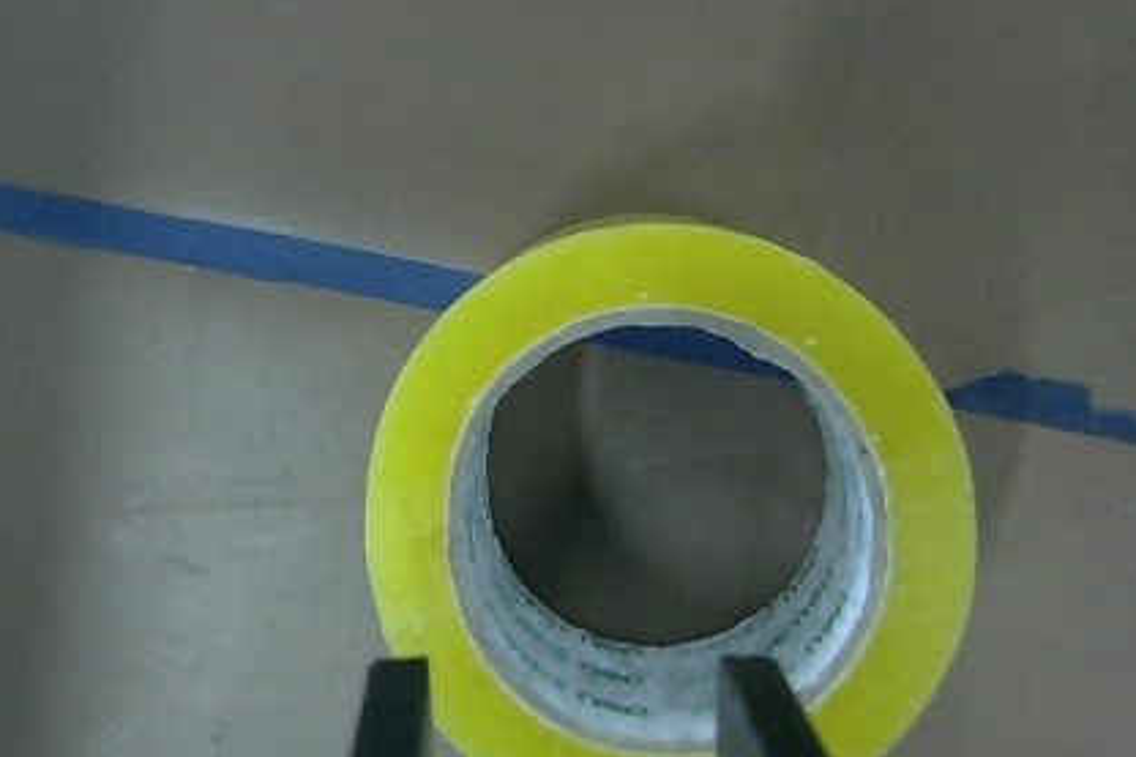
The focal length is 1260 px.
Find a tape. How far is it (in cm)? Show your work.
Position in the image: (585, 722)
Opposite edges: (387, 632), (946, 410)
Apparent span = sqrt((946 - 387)**2 + (632 - 410)**2) = 601 px
Real span ~ 10.7 cm
Depth = focal length * real span / apparent span = 1260 * 10.7 / 601 = 22.4 cm
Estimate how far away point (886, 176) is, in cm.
26.5
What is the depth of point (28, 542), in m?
0.289
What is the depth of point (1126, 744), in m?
0.269
